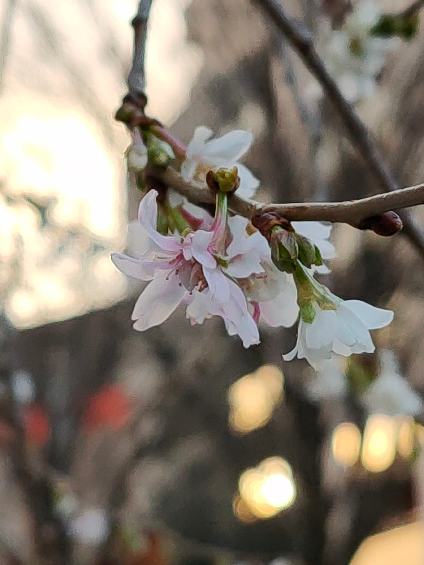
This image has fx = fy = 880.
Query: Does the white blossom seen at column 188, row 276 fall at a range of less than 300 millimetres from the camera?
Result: yes
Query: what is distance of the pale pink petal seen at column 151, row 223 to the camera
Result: The pale pink petal seen at column 151, row 223 sits about 177 millimetres away.
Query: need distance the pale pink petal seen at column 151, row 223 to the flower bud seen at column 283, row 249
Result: Estimated: 27 millimetres.
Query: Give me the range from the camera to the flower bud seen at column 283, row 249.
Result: Estimated at 173 millimetres.
